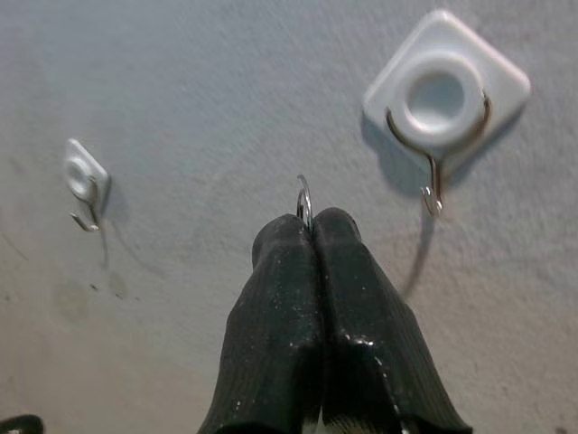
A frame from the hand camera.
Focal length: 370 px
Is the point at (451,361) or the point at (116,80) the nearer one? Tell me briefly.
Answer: The point at (451,361), I think.
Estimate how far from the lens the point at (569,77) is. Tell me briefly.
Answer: The camera is 10.3 centimetres from the point at (569,77).
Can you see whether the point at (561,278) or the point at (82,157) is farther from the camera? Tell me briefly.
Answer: The point at (82,157) lies farther out.
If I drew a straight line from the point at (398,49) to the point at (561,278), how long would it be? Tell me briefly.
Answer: Roughly 9.5 centimetres in a straight line.
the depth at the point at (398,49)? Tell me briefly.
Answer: The point at (398,49) sits about 12.4 centimetres away.
